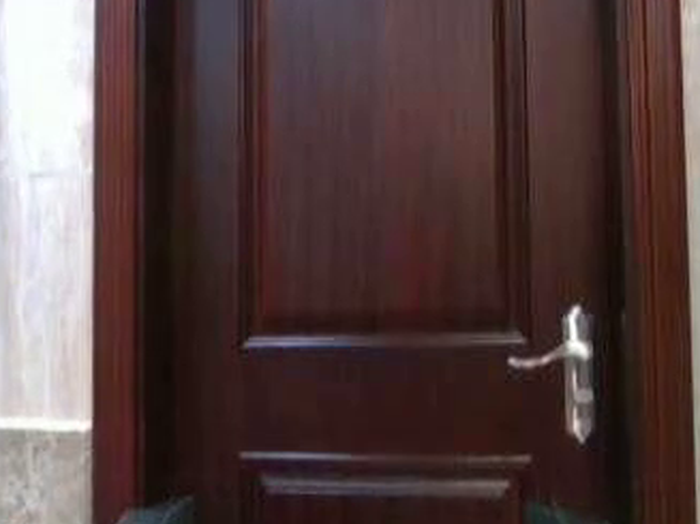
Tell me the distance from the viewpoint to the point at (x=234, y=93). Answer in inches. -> It's about 45.2 inches away.
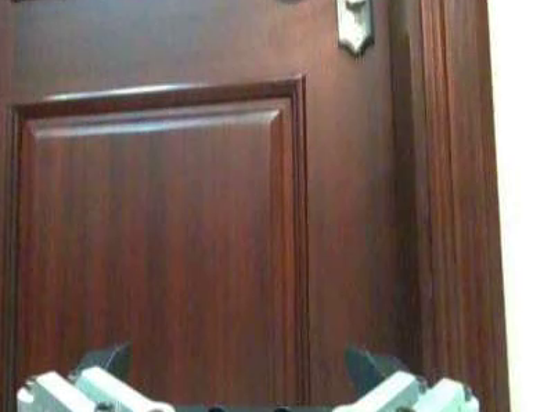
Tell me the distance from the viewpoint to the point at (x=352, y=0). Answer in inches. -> It's about 25.0 inches away.
